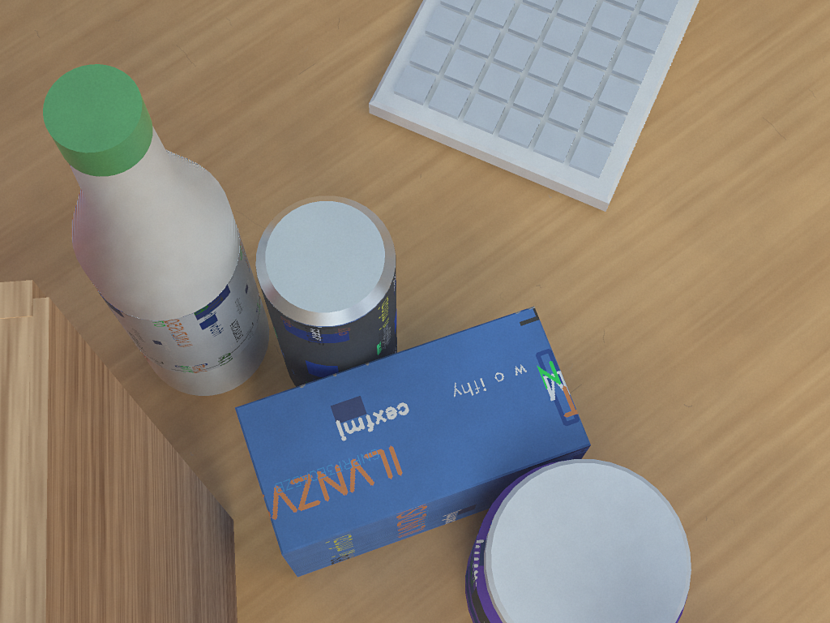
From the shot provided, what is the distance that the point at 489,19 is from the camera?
0.630 m

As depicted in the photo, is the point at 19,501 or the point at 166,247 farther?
the point at 166,247

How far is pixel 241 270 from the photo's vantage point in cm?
49.5

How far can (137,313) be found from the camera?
469 millimetres

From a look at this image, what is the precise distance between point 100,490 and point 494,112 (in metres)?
0.360

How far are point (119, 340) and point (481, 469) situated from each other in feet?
0.659

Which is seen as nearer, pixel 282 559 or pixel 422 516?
pixel 422 516

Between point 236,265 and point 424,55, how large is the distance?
195mm

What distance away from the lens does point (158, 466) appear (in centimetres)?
38.6

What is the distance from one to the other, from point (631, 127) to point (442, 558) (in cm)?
23.1

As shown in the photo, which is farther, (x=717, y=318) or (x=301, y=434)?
(x=717, y=318)

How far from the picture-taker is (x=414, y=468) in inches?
19.46

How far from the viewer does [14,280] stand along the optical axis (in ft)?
1.973

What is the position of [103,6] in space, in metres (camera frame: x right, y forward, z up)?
(-0.164, 0.650, 0.161)

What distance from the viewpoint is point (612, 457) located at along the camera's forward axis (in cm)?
57.6

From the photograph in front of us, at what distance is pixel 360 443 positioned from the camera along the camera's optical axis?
49.7 cm

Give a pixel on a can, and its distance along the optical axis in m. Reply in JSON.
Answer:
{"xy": [329, 285], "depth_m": 0.460}

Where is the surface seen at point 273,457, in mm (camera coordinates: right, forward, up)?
(-57, 495, -59)
